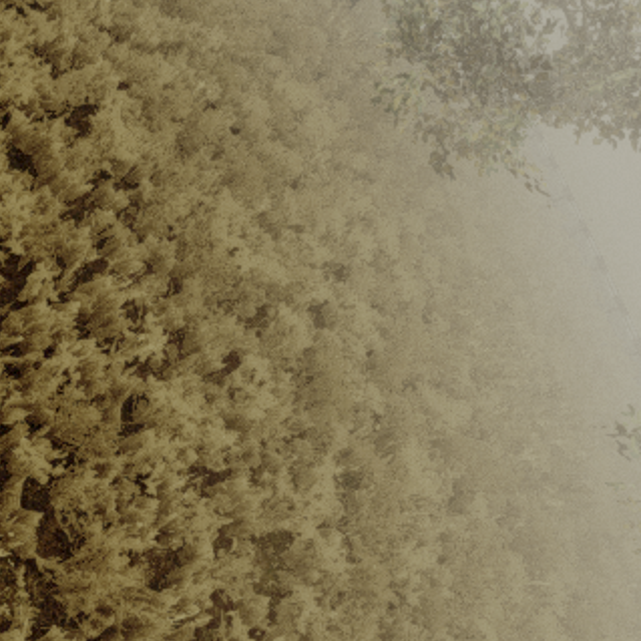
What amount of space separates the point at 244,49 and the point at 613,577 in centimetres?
1163

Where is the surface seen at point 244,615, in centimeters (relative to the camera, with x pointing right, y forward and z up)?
(-64, 567, -227)

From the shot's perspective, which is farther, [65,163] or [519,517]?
[519,517]

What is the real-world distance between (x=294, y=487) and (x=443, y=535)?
322 cm

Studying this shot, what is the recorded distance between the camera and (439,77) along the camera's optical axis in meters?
10.1

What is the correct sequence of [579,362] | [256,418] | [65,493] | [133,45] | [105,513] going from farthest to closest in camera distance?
[579,362]
[133,45]
[256,418]
[105,513]
[65,493]

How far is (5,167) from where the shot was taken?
4.58 metres

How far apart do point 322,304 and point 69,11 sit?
4.82 meters

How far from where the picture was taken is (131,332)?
521 centimetres

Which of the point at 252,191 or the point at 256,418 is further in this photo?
the point at 252,191

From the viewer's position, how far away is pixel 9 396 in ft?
14.4

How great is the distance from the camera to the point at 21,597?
13.8 feet

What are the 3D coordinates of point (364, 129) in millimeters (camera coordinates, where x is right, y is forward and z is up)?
(872, 12277, 3802)

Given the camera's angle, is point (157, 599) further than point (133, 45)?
No

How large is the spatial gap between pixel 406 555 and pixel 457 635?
1.85 metres

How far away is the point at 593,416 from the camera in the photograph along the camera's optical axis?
59.3 ft

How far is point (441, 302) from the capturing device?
1174 centimetres

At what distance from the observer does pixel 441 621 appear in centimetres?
732

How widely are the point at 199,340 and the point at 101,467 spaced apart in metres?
1.54

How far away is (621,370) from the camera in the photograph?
24505mm

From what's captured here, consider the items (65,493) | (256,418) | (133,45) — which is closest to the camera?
(65,493)

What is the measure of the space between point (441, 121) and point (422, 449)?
5.84 m

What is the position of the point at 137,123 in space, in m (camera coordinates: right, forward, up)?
(-1.90, 6.29, 2.05)
